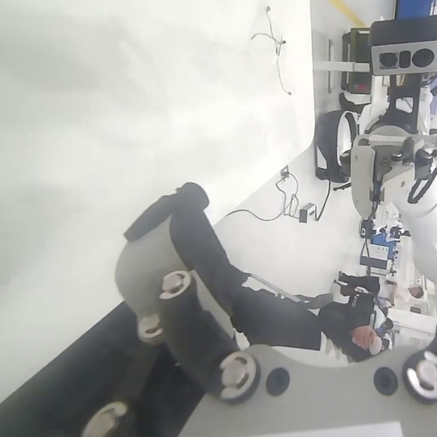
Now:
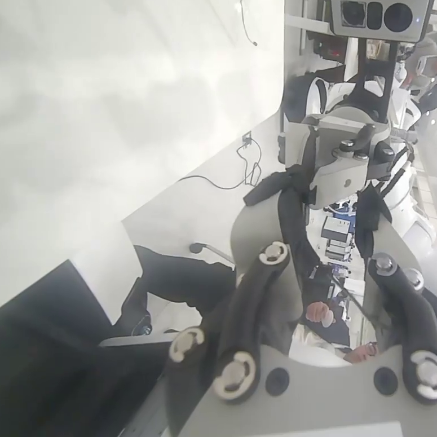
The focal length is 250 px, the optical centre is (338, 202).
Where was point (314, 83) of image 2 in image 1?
[343, 116]
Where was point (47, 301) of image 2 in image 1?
[126, 323]
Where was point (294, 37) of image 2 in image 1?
[322, 79]
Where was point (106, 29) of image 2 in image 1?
[185, 100]
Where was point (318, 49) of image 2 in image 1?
[346, 86]
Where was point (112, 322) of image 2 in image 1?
hidden
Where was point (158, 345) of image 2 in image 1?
hidden
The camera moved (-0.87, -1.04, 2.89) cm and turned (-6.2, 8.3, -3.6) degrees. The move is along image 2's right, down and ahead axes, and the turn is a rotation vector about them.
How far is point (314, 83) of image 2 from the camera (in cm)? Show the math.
Match in image 1: (343, 116)
Lens distortion: small
With the camera's turn undone = (343, 116) rotated by (6.2, -8.3, 3.6) degrees = (313, 83)
Parallax in x = 313 - 314 = -1 px, too small to triangulate
Depth by eye ≈ 218.1 cm
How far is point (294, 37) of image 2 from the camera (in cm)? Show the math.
Match in image 1: (322, 79)
Lens distortion: small
With the camera's turn undone = (322, 79) rotated by (6.2, -8.3, 3.6) degrees = (292, 39)
Parallax in x = 292 - 294 = -2 px, too small to triangulate
Depth by eye ≈ 216.9 cm
